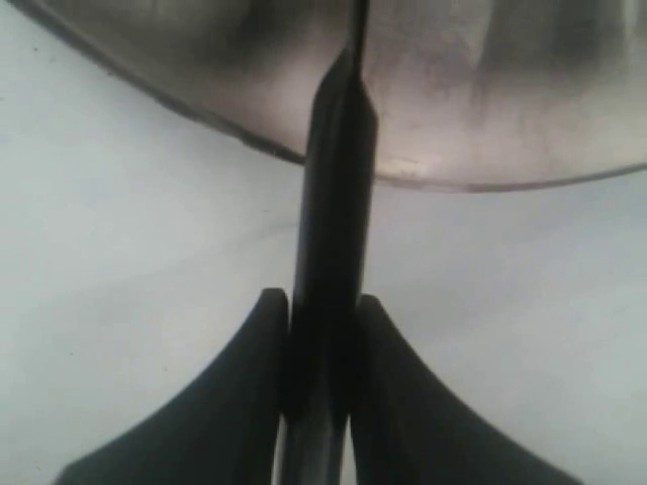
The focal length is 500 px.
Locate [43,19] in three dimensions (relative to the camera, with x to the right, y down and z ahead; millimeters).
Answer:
(-54, -39, 98)

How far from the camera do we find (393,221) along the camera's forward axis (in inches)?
6.02

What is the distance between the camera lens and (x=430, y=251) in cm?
16.4

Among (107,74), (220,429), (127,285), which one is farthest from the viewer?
(127,285)

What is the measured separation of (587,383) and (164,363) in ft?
0.68

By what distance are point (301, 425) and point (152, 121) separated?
0.08 metres

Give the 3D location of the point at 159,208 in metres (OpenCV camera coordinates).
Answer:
(-0.043, -0.003, 0.133)

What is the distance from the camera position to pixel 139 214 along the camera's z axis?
13.2 cm

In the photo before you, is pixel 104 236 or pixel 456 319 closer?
pixel 104 236

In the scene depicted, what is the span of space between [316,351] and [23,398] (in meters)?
0.13

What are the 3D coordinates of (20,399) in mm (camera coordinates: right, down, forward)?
(-103, 61, 171)

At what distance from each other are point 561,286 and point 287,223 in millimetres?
115

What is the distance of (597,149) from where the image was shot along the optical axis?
5.92 inches

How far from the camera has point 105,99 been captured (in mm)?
111

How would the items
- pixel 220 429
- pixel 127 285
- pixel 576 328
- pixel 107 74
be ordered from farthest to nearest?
pixel 576 328 → pixel 127 285 → pixel 107 74 → pixel 220 429

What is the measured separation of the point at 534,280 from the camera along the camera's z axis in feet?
0.61

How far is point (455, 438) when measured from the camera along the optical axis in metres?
0.07

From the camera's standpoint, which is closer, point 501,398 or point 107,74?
point 107,74

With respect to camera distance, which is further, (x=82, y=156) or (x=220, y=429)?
(x=82, y=156)

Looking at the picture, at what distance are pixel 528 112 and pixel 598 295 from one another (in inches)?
4.13

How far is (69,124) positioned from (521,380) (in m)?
0.21

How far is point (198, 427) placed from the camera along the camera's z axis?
6.6 centimetres

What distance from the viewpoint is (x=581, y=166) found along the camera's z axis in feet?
0.50
